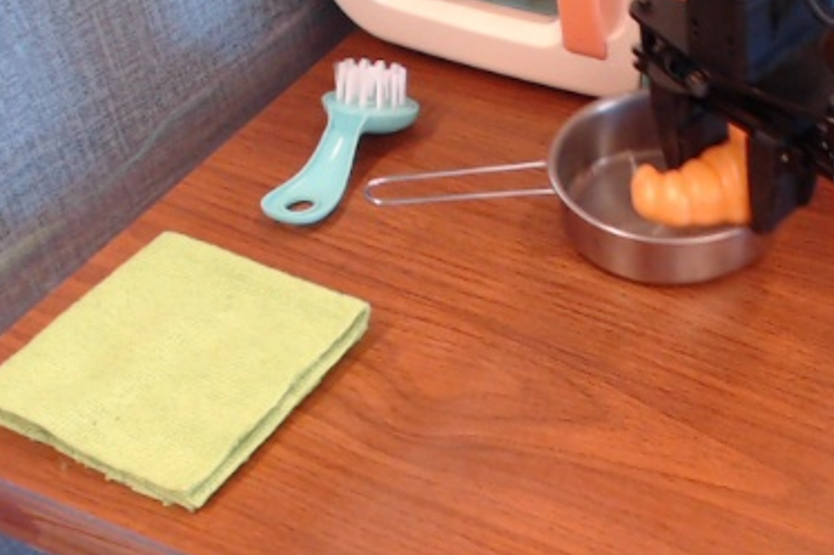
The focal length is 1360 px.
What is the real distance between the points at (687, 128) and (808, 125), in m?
0.063
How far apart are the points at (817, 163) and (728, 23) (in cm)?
5.8
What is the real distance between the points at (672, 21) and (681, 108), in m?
0.033
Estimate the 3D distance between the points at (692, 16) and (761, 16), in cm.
2.6
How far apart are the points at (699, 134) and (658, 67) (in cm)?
3.8
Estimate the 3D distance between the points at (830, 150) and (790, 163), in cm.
1.5
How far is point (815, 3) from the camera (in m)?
0.462
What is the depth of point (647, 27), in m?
0.498
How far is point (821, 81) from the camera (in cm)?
45.6
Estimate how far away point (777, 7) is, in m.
0.447
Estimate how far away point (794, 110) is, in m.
0.465
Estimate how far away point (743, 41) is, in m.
0.446
